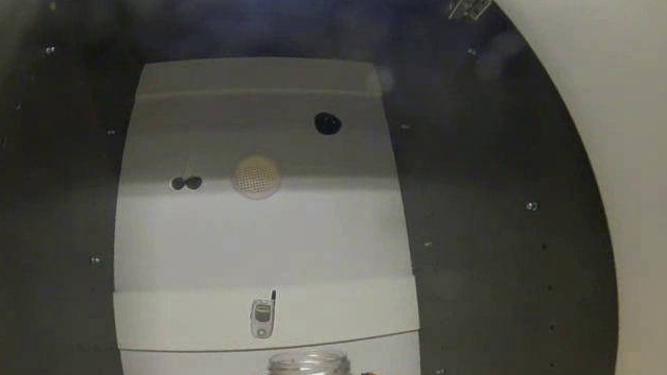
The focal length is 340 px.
Give the range difference of the surface at column 327, row 134 relative to the surface at column 514, row 57. (Unit: millimetres) Number only. Answer: 222
If you measured from the camera, would the surface at column 75, row 134 or the surface at column 211, row 306 be closer? Answer: surface at column 75, row 134
How far into the scene is the surface at column 405, row 154, counting from the camera? (Unit: millimetres) Number only. Answer: 395
What's the depth of the surface at column 490, row 138 in this frame? (Unit: millimetres) Number only. Answer: 238
What's the range from the camera to the surface at column 102, row 323? (Unit: millimetres) Number only. Answer: 253
